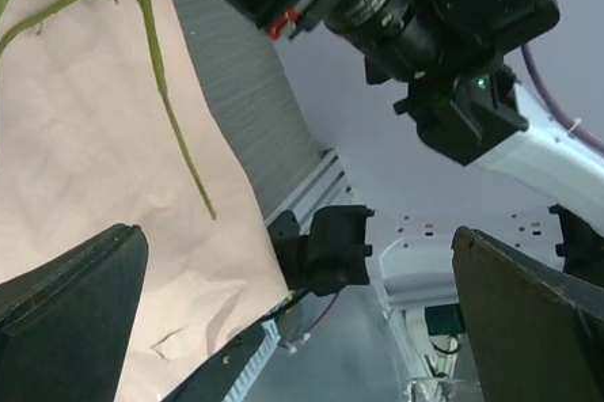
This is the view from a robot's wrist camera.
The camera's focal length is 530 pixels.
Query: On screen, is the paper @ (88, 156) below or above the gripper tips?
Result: The paper @ (88, 156) appears above the gripper tips in the frame.
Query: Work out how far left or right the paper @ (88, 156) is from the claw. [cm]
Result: 18.8 cm to the left, approximately.
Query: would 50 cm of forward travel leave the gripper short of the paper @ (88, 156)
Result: No.
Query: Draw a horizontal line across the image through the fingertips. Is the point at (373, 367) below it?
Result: Yes.
